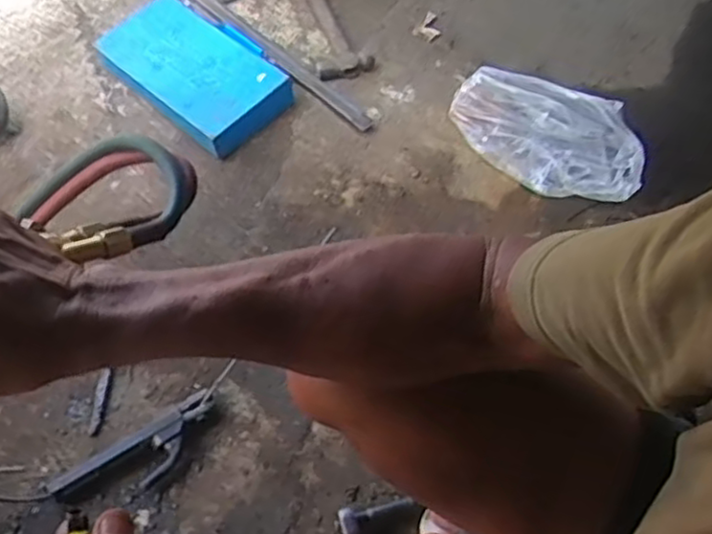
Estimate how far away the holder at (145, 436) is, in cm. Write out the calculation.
Edge pixels: (53, 496), (213, 398)
Physical size ≈ 20.6 cm
Size in pixels = √((213 - 53)² + (496 - 398)²) = 188 px
Focal length ≈ 720 px
Depth = focal length × physical size / size in pixels = 720 × 20.6 / 188 = 78.9 cm
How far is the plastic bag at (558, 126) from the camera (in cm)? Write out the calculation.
Edge pixels: (448, 110), (644, 166)
Physical size ≈ 27.5 cm
Size in pixels = √((644 - 448)² + (166 - 110)²) = 204 px
Depth = focal length × physical size / size in pixels = 720 × 27.5 / 204 = 97.1 cm
